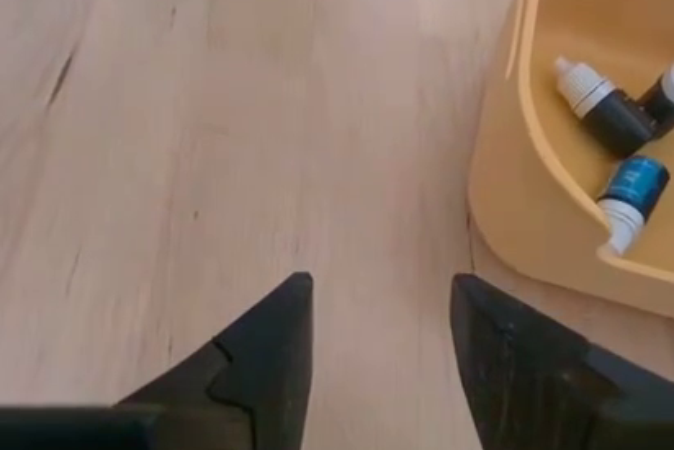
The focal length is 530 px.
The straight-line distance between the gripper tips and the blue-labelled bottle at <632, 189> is 5 inches.
